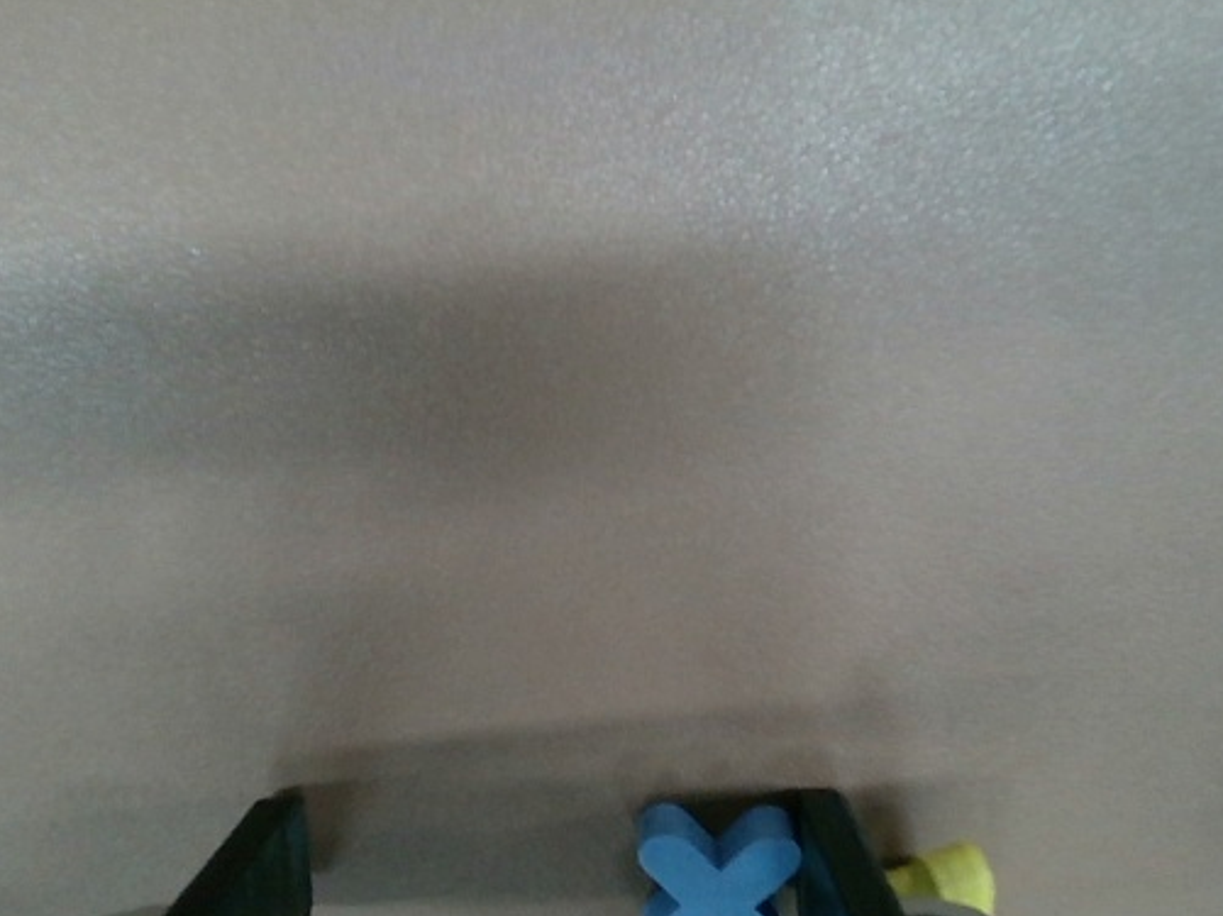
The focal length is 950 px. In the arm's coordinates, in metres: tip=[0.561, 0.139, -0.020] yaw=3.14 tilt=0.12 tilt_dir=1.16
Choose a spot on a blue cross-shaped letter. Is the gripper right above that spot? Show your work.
Blue cross-shaped letter: pixel (716, 890)
Going straight down, the gripper lands at: (548, 824)
Gap right in the picture ≈ 0.028 m
Gap up in the picture ≈ 0.002 m
Picture right, in the arm's axes = (cos(yaw), sin(yaw)) = (cos(3.14), sin(3.14)) = (-1.000, 0.002)
Picture up, in the arm's axes = (-sin(yaw), cos(yaw)) = (-0.002, -1.000)
Move = gap right × picture right + gap up × picture up = 0.028 × (-1.000, 0.002) + 0.002 × (-0.002, -1.000) = (-0.028, -0.002) m
New position = tip + move = (0.561, 0.139) + (-0.028, -0.002) = (0.533, 0.137) m
Distance to move = √((-0.028)² + (-0.002)²) = 0.028 m
Lined up (within 0.02 m)? 0.028 ≥ 0.02, so no
